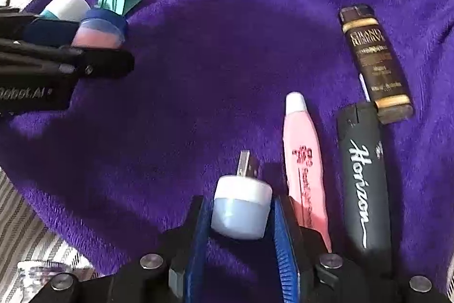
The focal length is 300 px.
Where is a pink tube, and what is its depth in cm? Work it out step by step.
Position in the image: (304, 168)
Endpoints: (285, 174), (322, 170)
Apparent size = sqrt((322 - 285)^2 + (174 - 170)^2) = 37 px
Actual size: about 1.6 cm
Distance = focal length * actual size / apparent size = 300 * 1.6 / 37 = 13.0 cm
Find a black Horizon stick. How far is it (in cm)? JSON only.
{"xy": [362, 182], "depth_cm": 11.5}
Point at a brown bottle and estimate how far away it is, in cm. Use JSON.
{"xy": [374, 64], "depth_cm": 14.5}
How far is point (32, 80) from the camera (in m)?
0.097
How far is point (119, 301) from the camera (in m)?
0.057
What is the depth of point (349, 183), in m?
0.117
